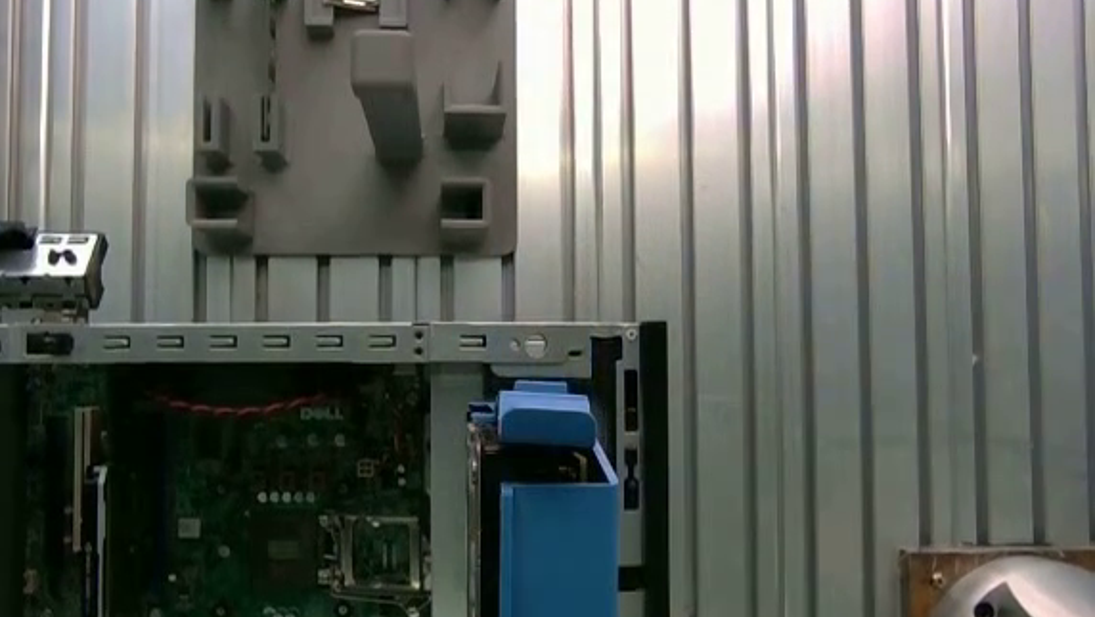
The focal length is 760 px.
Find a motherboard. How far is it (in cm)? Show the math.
Location: (228, 564)
Endpoints: (25, 567), (427, 567)
Apparent size = 427 - 25 = 402 px
Physical size ≈ 24.4 cm
Distance = focal length * physical size / apparent size = 760 * 24.4 / 402 = 46.1 cm
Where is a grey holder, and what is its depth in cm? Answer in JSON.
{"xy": [357, 66], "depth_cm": 34.8}
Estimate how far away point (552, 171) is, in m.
0.497
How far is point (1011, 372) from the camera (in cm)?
50.6
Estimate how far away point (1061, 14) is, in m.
0.519
